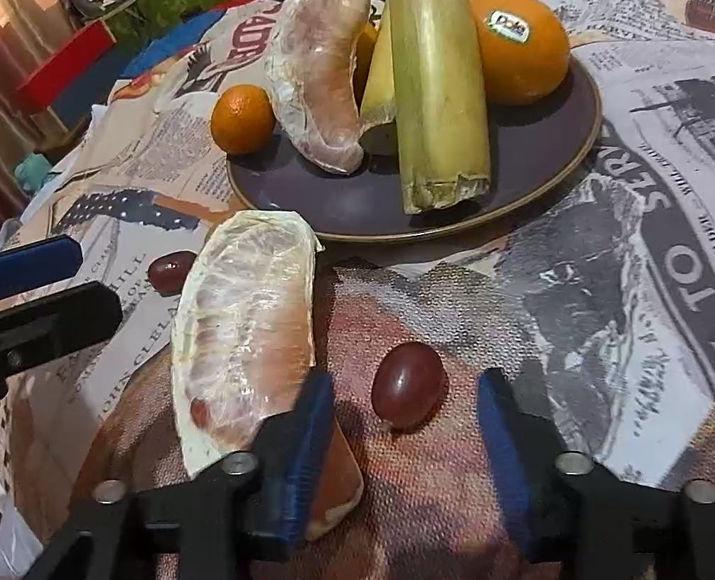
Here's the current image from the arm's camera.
which is nearer, pixel (x=429, y=312) or the grape near (x=407, y=378)
The grape near (x=407, y=378).
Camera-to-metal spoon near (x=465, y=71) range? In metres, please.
No metal spoon visible.
Say the depth of pixel (x=324, y=390). In metres, please.
0.109 meters.
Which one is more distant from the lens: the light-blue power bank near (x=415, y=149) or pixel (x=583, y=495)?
Not in view.
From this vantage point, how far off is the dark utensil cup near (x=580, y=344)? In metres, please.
No dark utensil cup in this image.
